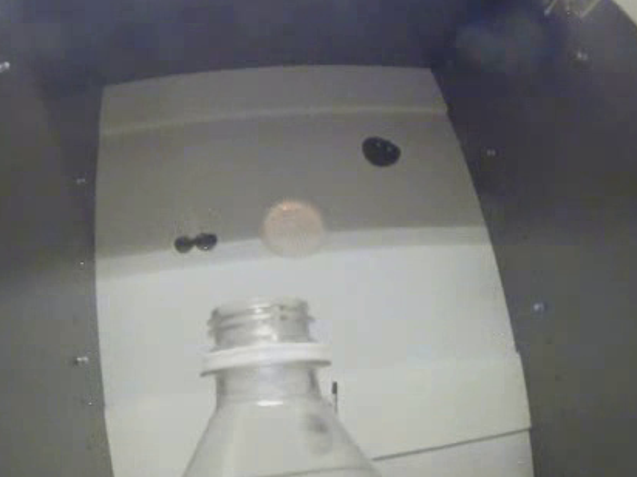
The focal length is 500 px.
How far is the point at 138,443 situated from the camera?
32.9cm

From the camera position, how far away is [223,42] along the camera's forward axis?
47.0 centimetres

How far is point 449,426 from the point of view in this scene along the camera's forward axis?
370mm

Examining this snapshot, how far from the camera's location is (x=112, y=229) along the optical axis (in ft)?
1.36

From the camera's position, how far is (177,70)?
0.51 metres

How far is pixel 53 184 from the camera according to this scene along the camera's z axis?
322mm

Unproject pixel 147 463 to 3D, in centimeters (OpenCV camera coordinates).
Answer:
(-13.1, 19.0, 32.2)

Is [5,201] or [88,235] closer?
[5,201]

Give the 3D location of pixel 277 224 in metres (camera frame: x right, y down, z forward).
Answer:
(-0.036, -0.014, 0.436)

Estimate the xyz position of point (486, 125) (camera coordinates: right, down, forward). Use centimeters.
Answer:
(16.1, -13.2, 45.7)

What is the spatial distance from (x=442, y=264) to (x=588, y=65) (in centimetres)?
24.2

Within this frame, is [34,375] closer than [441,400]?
Yes

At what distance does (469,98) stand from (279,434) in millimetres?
469

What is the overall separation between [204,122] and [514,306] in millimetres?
358

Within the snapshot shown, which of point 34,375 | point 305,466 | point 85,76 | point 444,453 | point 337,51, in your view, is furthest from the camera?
point 337,51

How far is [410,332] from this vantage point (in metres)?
0.41

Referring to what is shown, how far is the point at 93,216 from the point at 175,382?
18.6 cm

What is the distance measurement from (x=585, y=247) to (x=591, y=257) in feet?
0.03

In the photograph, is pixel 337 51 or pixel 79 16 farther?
pixel 337 51

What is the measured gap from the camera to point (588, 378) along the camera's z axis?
1.047 feet

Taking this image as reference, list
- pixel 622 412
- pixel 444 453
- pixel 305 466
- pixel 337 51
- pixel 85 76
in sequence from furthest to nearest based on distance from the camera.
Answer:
pixel 337 51, pixel 85 76, pixel 444 453, pixel 622 412, pixel 305 466

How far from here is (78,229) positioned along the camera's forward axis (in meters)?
0.37

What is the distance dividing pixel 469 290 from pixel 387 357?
10.9 cm
